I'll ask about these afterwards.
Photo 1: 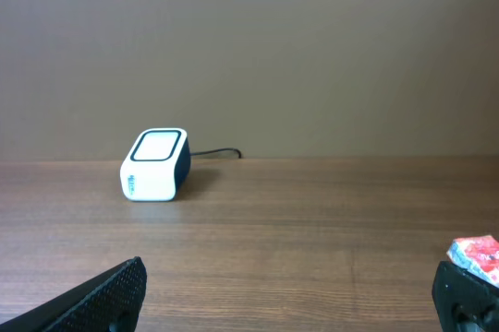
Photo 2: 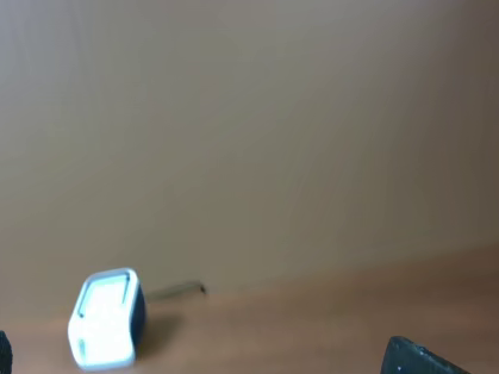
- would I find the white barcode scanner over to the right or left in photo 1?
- left
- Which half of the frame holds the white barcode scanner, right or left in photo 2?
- left
